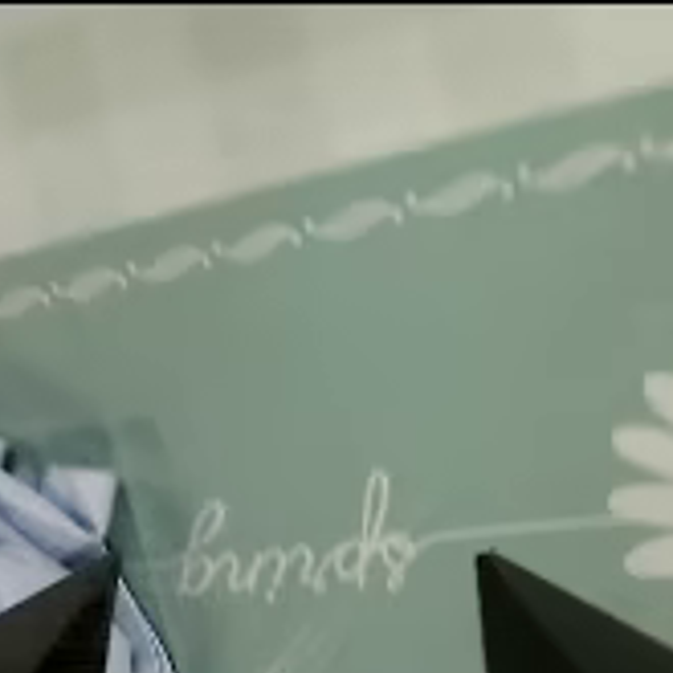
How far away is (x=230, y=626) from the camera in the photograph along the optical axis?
36.4 centimetres

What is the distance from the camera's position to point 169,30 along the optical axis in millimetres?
339

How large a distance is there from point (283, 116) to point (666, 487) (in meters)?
0.177

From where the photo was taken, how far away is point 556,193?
300 mm

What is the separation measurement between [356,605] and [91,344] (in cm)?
14.4

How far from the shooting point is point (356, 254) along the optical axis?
1.064 ft

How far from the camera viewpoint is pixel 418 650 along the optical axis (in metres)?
0.339

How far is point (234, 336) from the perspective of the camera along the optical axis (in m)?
0.343

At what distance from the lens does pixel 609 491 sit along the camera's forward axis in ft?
1.009

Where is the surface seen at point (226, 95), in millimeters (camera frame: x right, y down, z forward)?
(-39, -85, 334)

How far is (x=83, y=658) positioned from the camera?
0.544ft

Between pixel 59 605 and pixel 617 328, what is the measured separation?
7.98 inches

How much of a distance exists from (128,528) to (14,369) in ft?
0.264

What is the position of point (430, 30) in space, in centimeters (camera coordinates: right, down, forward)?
(3.0, -9.8, 30.9)

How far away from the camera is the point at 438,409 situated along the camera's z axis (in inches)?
12.70

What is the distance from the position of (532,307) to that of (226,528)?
0.144 metres

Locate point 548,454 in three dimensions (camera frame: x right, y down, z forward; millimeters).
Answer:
(70, 39, 312)

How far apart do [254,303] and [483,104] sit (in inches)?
4.08
